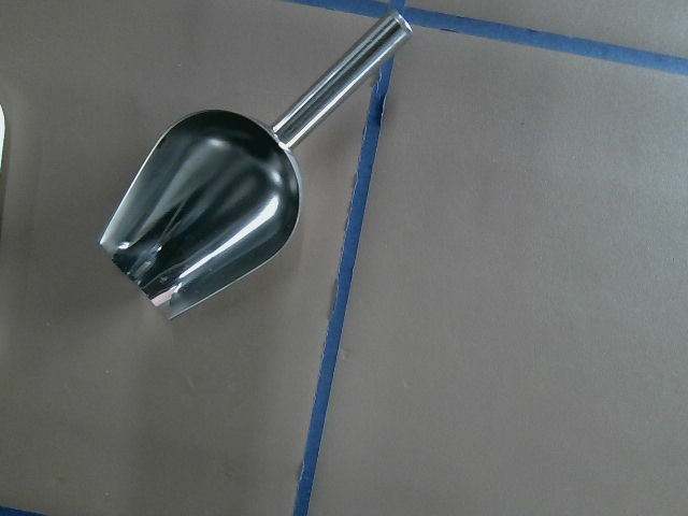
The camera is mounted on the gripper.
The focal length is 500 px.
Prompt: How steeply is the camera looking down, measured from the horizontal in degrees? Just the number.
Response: 83

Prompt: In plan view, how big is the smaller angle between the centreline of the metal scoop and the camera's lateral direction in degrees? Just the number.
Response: 43

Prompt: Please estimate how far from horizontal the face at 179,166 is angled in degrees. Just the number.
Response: 12

